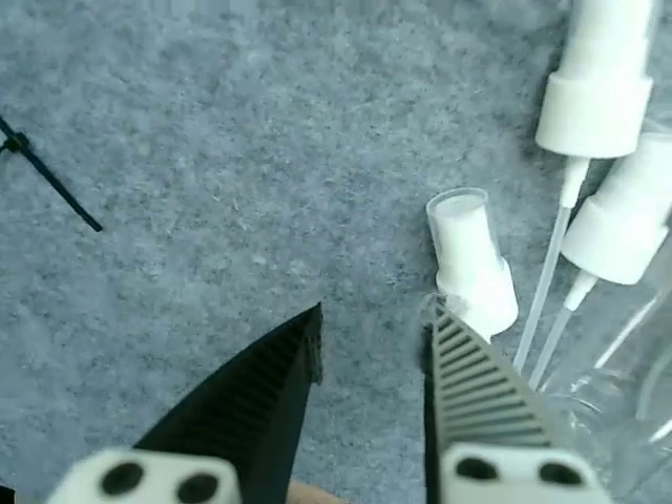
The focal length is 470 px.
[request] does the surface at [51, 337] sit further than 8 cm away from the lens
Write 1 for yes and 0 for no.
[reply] 1
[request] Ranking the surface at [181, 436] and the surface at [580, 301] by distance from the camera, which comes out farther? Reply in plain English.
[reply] That would be the surface at [580, 301].
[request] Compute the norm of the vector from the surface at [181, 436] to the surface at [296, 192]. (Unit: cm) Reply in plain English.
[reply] 8.0 cm or so.
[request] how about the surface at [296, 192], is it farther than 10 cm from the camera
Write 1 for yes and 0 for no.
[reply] 1
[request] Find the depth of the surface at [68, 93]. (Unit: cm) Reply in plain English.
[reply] 13.4 cm from the camera.
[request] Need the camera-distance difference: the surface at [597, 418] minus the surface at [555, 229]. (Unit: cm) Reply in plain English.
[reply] The gap is 4.6 cm.
